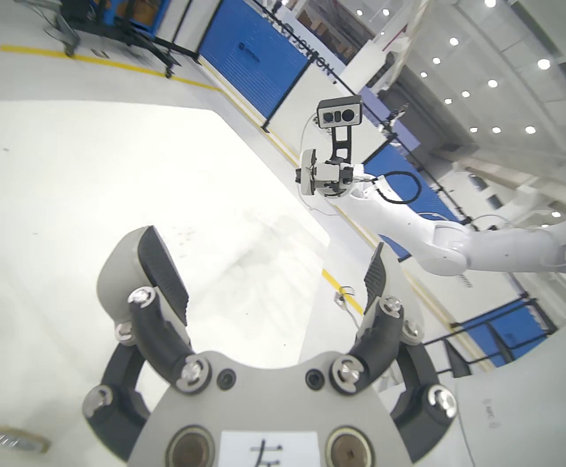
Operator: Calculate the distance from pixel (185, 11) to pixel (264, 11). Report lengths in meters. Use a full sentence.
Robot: From pixel (185, 11) to pixel (264, 11) it is 1.001 m.
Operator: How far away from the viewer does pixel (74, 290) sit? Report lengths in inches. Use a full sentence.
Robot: From the lens, pixel (74, 290) is about 8.1 in away.
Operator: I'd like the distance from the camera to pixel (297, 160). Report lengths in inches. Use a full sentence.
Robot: From the viewpoint of this photo, pixel (297, 160) is 125.6 in away.
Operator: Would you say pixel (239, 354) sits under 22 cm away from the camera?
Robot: No
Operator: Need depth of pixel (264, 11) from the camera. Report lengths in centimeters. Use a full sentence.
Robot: Along the camera's viewing axis, pixel (264, 11) is 243.9 cm out.
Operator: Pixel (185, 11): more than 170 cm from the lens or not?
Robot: Yes
